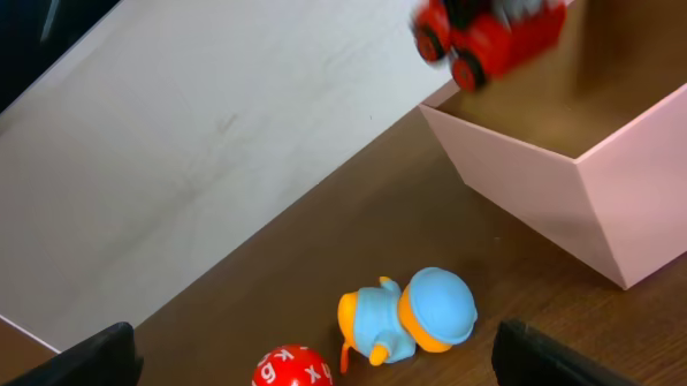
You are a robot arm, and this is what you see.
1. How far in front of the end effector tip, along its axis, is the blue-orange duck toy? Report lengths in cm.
about 14.2 centimeters
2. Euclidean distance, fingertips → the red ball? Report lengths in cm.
about 19.2 centimeters
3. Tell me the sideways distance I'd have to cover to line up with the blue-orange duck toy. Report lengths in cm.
right 5.4 centimeters
